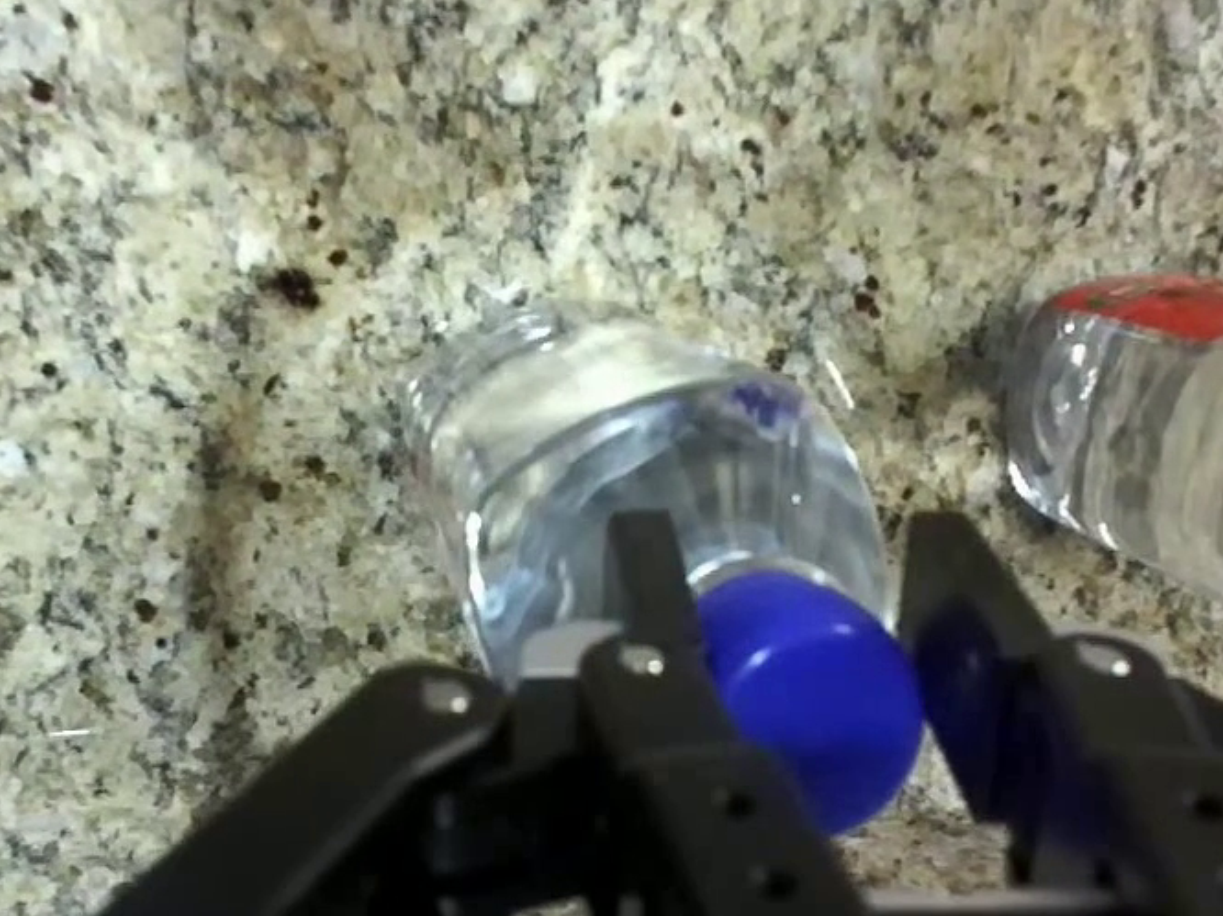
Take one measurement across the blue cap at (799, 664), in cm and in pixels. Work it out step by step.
Real size: about 3.1 cm
Opposite edges: (729, 581), (900, 782)
Size in pixels = sqrt((900 - 729)^2 + (782 - 581)^2) = 264 px
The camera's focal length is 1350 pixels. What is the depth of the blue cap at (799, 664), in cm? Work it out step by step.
Distance = focal length * real size / size in pixels = 1350 * 3.1 / 264 = 15.9 cm
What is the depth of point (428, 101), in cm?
30.6
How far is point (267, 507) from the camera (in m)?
0.321
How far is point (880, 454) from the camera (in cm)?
34.8
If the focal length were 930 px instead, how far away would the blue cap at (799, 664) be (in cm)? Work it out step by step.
Distance = focal length * real size / size in pixels = 930 * 3.1 / 264 = 10.9 cm
